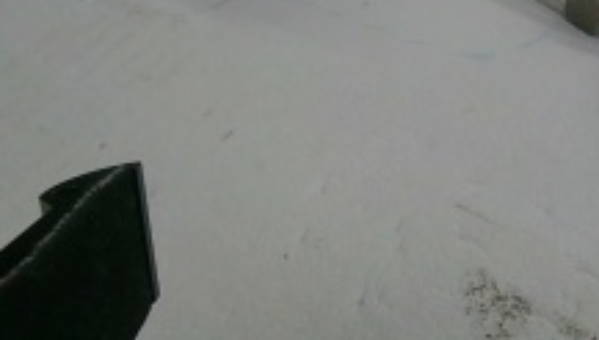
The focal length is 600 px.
How far from point [558, 73] is point [564, 338]?
Options: 4.2 cm | 6.6 cm | 16.3 cm | 10.3 cm
Answer:
10.3 cm
what is distance of point [558, 73] to the camera
Options: 20.9 cm | 12.1 cm | 7.0 cm | 36.0 cm
Answer:
20.9 cm
How far does point [564, 338] lie from the point of view of this shot?
Options: 14.8 cm | 23.9 cm
Answer:
14.8 cm
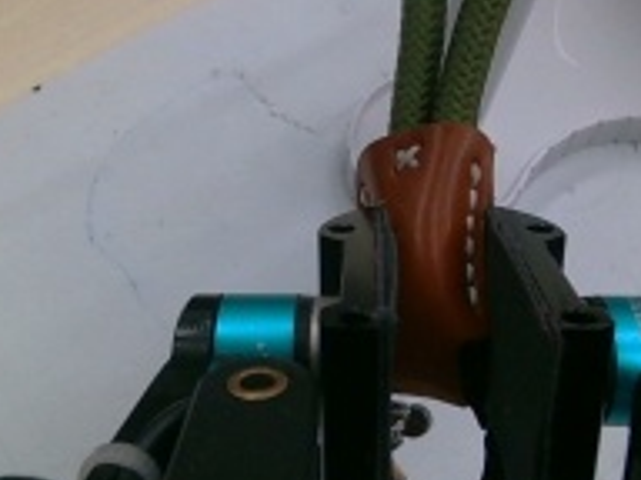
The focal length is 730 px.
How far from point [188, 11] is point [15, 198]?
Options: 42.0 cm | 9.0 cm | 90.8 cm | 19.4 cm
Answer:
9.0 cm
what is distance of point [288, 128] to the camera
Options: 13.4 cm | 24.5 cm | 44.8 cm
Answer:
24.5 cm
How far does point [439, 431] lie from the point of view of this shot?
Options: 20.8 cm | 11.1 cm
Answer:
20.8 cm
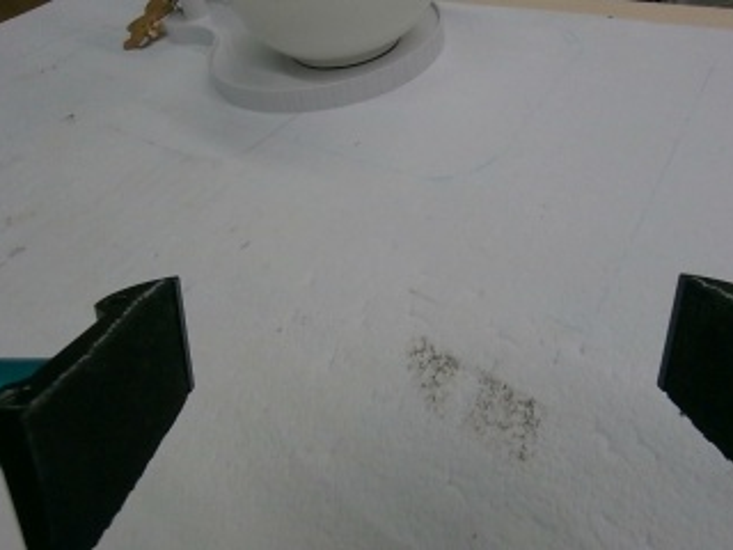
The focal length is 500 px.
How far from point [340, 120] is point [663, 200]?
Options: 17.4 cm | 33.2 cm
Answer:
17.4 cm
what is distance of point [232, 434] to the camera
Options: 16.7 cm | 25.6 cm
Answer:
16.7 cm
How far does point [76, 283] lie from the point of view of this shot?
Options: 23.1 cm | 41.1 cm
Answer:
23.1 cm
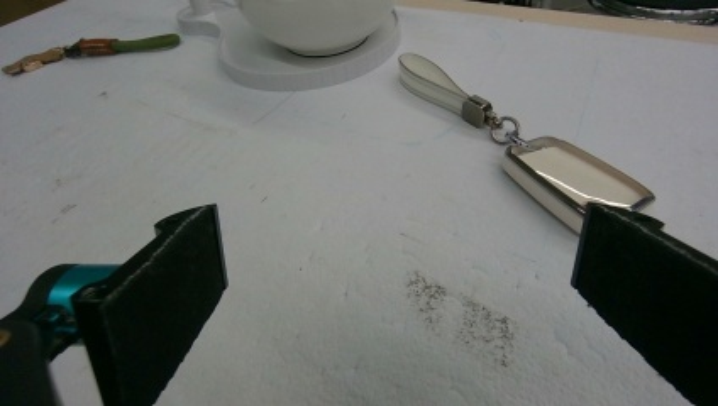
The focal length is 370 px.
How far from point [551, 114] is point [439, 159]?
Options: 2.8 cm | 15.1 cm | 4.9 cm | 8.6 cm
Answer:
8.6 cm
what is distance of point [439, 159] to the camera
Options: 14.4 cm | 22.3 cm | 9.3 cm | 34.7 cm
Answer:
22.3 cm
How far does point [317, 317] lie from the point of view of this shot?
Options: 55.3 cm | 30.1 cm | 16.4 cm
Answer:
16.4 cm
